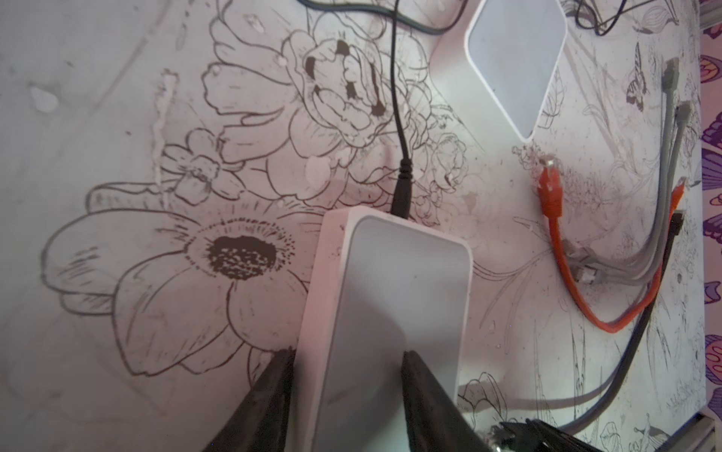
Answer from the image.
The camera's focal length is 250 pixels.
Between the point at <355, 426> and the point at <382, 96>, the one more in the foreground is the point at <355, 426>.
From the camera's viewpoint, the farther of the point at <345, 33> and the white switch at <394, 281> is the point at <345, 33>.
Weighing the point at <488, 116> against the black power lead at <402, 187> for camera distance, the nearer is the black power lead at <402, 187>.
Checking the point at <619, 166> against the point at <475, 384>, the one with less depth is the point at <475, 384>.
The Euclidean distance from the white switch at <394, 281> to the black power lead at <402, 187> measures 3.9 cm.
